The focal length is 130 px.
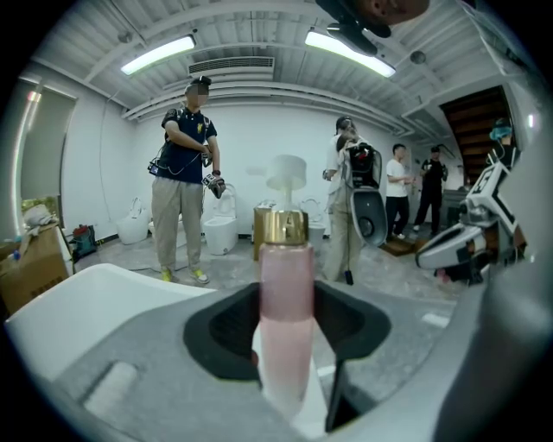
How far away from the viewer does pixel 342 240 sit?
1050mm

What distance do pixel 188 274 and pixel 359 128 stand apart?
3.40 m

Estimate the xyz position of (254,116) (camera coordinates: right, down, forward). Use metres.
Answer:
(-0.395, -1.682, 1.758)

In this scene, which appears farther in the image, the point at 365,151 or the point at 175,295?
the point at 365,151

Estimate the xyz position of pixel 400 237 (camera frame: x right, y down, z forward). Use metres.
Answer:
(2.210, 0.308, 1.859)

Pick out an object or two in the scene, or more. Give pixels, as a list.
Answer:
- pink bottle (285, 320)

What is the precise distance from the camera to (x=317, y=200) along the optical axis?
2.08 meters

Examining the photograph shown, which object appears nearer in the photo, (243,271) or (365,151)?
(365,151)

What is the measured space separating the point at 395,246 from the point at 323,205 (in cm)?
138.0

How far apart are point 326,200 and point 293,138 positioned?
115.8 cm

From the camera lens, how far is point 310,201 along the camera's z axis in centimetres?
200.1

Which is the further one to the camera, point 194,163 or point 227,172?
point 227,172

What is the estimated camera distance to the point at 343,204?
39.12 inches

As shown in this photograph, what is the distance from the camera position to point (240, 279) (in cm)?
110.4

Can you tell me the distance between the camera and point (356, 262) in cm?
111.4

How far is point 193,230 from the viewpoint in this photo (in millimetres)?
945

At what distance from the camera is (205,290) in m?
0.27

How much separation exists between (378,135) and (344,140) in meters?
2.10
